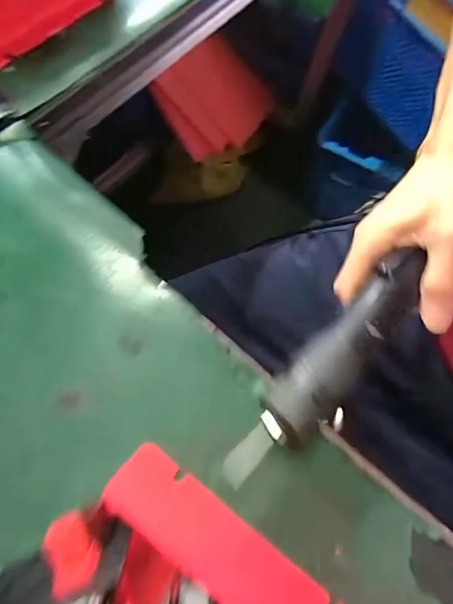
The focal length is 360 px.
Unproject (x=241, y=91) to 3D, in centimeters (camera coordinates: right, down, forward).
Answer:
(4.3, -59.6, 97.9)

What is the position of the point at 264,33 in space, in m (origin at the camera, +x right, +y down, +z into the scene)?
(0.091, -0.643, 0.817)

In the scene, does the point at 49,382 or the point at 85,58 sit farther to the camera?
the point at 85,58

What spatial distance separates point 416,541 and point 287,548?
79 mm

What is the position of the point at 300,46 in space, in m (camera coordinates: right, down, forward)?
(0.189, -0.657, 0.882)

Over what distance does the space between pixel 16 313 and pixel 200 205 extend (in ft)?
3.131

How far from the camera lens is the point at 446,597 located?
0.231 m

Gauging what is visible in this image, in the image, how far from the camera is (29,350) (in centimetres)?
23.8

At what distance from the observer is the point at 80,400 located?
23.8cm

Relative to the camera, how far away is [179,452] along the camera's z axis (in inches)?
9.32

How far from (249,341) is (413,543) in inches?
10.33

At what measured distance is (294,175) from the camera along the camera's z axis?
113.1cm

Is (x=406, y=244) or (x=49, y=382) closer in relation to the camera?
(x=49, y=382)

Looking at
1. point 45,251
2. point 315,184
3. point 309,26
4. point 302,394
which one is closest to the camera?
point 302,394

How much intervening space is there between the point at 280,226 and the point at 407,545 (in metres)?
1.083

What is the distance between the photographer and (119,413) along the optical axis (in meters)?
0.240

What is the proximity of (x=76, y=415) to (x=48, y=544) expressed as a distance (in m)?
0.087

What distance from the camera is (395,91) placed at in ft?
2.519

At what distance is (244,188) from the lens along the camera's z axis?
1.130 meters

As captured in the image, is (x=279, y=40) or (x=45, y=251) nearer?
(x=45, y=251)

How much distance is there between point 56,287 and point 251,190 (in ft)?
3.221

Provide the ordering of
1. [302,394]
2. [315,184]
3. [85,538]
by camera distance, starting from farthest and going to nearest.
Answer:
[315,184], [302,394], [85,538]

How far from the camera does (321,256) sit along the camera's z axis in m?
0.456
